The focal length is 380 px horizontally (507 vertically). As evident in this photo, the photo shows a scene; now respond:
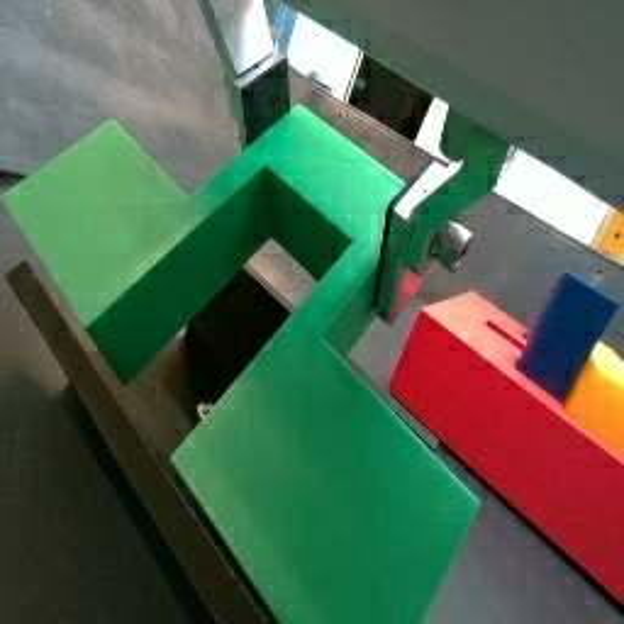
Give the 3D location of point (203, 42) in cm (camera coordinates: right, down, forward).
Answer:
(-11.3, -22.4, 41.8)

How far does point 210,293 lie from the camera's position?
148 millimetres

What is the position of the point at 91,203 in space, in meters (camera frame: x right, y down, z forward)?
(-0.075, -0.028, 0.132)

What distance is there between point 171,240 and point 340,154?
0.066m

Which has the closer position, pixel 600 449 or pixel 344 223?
pixel 344 223

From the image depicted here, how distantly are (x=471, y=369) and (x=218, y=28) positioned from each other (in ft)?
0.657

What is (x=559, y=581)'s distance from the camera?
7.86 inches

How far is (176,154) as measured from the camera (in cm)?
35.2

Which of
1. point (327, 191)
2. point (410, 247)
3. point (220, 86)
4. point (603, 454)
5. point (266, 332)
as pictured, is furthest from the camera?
point (220, 86)

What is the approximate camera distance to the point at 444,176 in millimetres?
105

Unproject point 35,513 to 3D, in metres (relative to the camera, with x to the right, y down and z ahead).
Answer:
(-0.076, 0.043, 0.106)

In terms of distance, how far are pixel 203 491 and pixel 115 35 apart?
1.118 ft

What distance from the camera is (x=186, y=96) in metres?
0.378

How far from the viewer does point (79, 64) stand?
0.941ft

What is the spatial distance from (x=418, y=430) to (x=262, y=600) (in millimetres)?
180

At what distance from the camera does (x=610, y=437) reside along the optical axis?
21.3cm

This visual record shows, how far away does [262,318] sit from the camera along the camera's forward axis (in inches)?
6.43

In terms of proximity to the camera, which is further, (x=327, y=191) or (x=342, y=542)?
(x=327, y=191)

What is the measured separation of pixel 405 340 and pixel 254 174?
280mm

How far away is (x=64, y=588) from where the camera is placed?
9.6 cm

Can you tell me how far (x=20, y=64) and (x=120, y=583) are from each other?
10.68 inches

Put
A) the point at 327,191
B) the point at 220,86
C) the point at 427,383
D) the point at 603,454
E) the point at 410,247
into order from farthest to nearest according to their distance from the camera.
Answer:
the point at 220,86
the point at 427,383
the point at 603,454
the point at 327,191
the point at 410,247

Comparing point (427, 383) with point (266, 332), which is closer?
point (266, 332)
